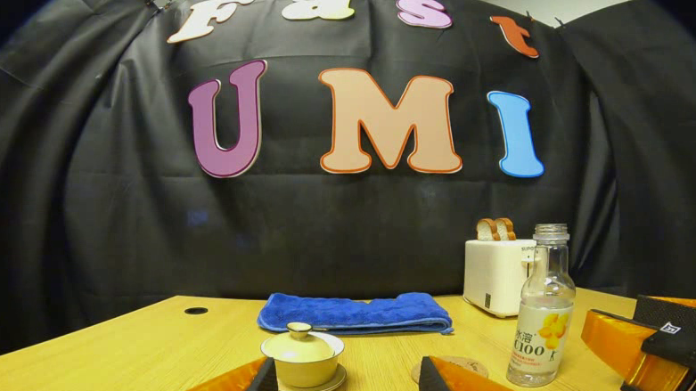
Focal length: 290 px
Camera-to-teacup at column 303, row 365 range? 21.4 cm
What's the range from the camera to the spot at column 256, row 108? 66.4 cm
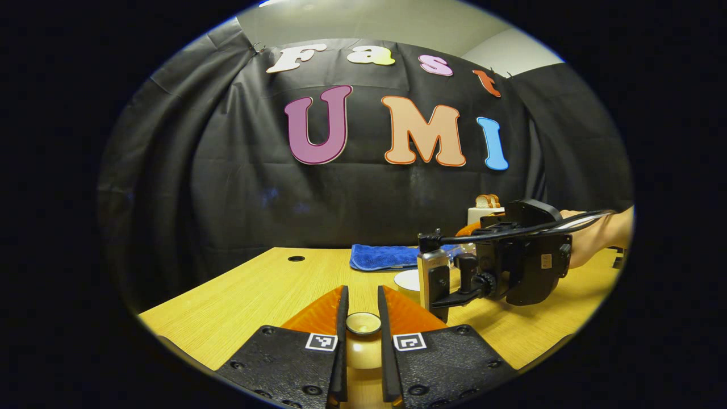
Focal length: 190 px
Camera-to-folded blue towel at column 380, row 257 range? 43.6 cm
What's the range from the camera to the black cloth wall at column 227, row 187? 56.1 cm
